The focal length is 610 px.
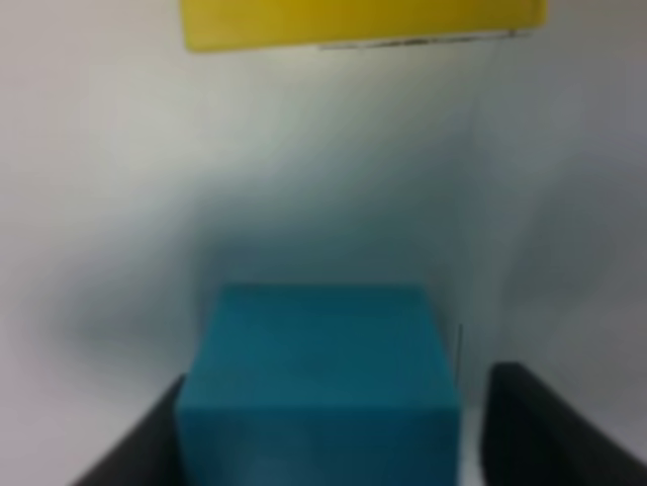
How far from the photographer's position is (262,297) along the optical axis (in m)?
0.123

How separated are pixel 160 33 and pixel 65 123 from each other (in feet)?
0.080

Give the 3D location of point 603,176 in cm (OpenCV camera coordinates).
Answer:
(5.3, -1.3, 11.8)

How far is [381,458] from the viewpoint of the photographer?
0.312ft

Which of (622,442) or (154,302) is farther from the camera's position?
(154,302)

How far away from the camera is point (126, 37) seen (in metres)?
0.110

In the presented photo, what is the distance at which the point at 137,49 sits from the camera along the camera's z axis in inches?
4.35

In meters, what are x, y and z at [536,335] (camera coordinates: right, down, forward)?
(0.044, 0.019, 0.129)

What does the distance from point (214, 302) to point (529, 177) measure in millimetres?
67

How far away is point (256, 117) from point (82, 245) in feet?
0.141

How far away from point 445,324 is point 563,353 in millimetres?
26

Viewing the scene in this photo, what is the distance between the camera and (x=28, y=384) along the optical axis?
13.2 centimetres

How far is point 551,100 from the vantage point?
11.4 centimetres

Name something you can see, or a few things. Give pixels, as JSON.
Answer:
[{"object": "plain matte blue cube", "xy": [318, 376]}]

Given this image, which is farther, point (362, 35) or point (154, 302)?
point (154, 302)

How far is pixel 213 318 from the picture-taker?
0.382 ft

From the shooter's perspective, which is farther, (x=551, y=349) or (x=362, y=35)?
(x=551, y=349)

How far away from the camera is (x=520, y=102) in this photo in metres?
0.114
